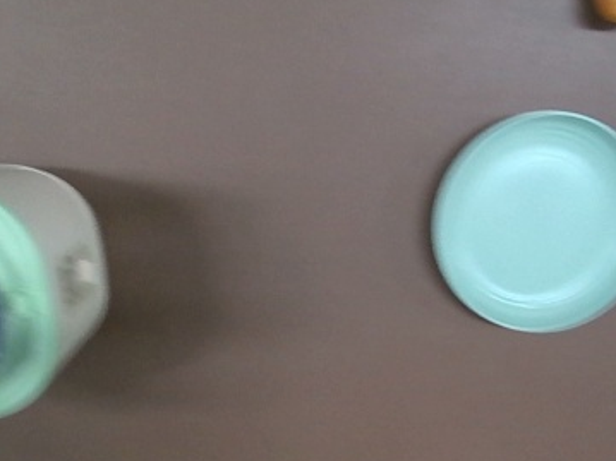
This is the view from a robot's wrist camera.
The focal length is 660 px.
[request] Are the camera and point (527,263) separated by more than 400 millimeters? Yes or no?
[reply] Yes
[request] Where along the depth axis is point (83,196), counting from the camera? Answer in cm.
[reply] 59.9
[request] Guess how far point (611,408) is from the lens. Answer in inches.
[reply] 24.3
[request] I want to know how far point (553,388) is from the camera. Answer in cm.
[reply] 61.6
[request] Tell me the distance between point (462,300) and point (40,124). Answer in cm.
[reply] 39.2
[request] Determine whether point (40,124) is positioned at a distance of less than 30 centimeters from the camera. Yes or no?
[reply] No
